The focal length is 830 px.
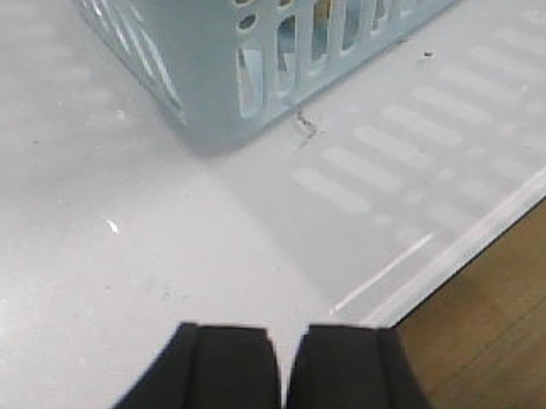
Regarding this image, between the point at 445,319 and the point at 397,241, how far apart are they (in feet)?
2.619

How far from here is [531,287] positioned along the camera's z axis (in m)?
1.152

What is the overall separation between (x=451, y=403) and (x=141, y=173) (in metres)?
0.787

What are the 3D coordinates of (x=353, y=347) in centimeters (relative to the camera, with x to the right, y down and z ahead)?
(1.0, 1.8, 10.6)

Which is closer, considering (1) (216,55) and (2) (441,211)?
(1) (216,55)

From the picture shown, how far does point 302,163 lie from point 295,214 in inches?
1.11

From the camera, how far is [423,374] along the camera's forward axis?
1.105 m

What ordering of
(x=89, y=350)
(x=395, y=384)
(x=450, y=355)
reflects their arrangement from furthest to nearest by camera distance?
(x=450, y=355) → (x=89, y=350) → (x=395, y=384)

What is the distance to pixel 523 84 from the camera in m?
0.413

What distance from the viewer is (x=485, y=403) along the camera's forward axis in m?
1.076

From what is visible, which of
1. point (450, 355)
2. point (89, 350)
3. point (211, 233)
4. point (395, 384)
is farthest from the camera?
point (450, 355)

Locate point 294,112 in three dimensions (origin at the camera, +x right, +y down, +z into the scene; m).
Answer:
(0.011, -0.046, 0.412)

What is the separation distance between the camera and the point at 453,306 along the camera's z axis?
114.8 cm

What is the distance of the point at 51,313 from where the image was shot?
369mm

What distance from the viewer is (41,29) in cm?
45.5

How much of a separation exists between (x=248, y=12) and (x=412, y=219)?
4.91 inches

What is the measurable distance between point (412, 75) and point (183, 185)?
0.422 ft

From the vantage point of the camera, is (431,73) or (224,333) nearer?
(224,333)

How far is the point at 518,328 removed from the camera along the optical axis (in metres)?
1.124

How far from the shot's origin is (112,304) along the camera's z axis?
36.9 cm

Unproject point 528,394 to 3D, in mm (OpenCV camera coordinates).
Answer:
(330, 245, 1076)

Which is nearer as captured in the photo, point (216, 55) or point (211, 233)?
point (216, 55)
